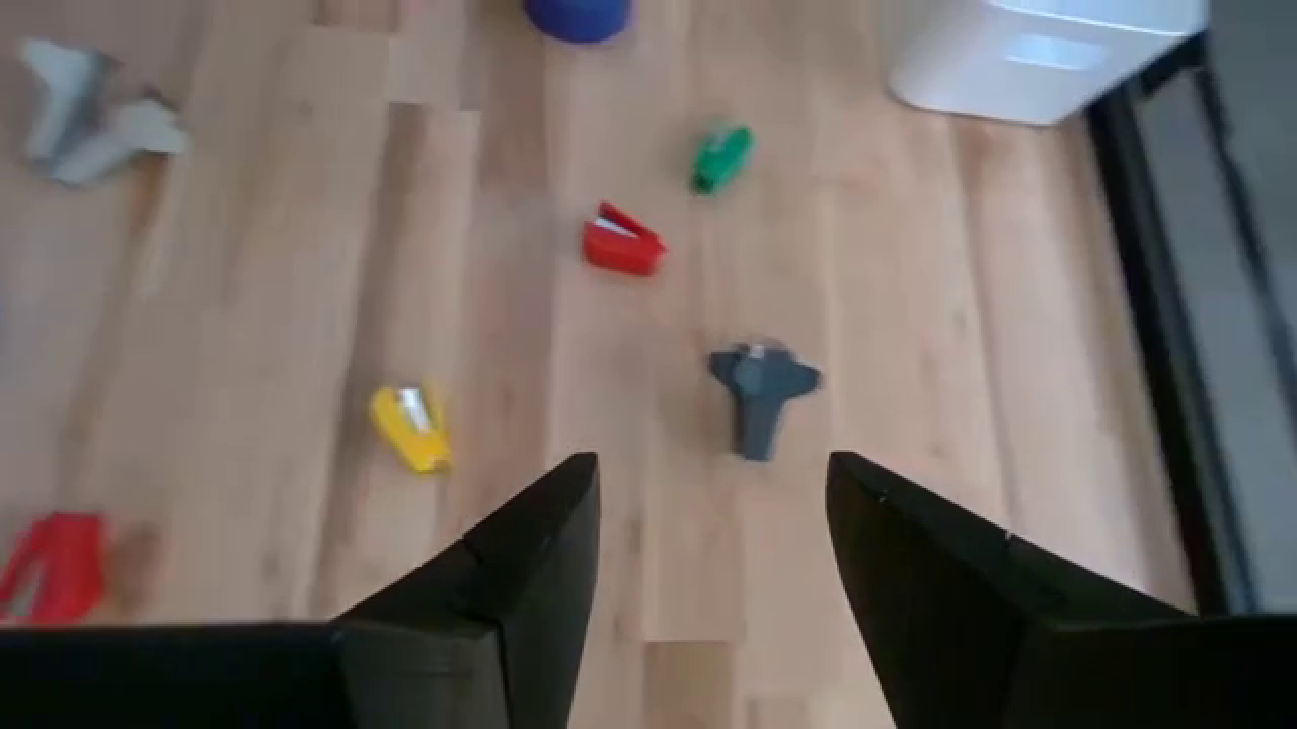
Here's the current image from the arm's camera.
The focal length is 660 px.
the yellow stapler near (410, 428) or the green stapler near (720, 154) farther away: the green stapler
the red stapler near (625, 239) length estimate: 0.040 metres
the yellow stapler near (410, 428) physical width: 0.022 metres
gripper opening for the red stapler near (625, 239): 0.028 metres
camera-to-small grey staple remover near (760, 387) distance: 0.270 metres
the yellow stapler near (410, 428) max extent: 0.039 metres
